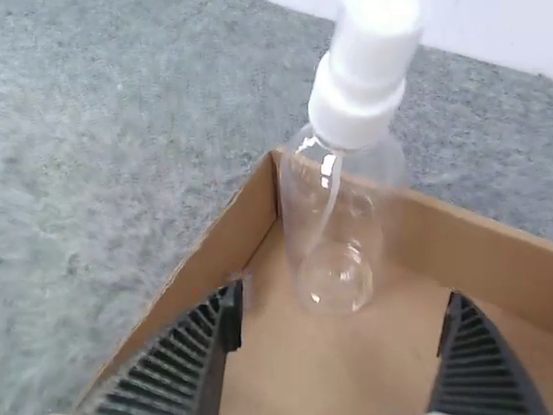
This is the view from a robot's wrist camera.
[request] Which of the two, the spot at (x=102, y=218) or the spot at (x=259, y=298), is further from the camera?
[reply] The spot at (x=102, y=218).
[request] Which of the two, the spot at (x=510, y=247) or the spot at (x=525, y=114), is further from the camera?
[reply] The spot at (x=525, y=114).
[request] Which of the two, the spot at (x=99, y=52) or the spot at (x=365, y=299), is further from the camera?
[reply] The spot at (x=99, y=52).
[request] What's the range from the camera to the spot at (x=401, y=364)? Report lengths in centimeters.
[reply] 19.2 centimeters.
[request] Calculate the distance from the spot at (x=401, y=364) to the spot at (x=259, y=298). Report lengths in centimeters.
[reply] 7.3 centimeters.
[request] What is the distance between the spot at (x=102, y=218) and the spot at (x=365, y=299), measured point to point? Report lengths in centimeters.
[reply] 15.2 centimeters.
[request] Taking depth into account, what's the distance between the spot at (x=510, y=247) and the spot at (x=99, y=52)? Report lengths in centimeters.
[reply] 31.9 centimeters.
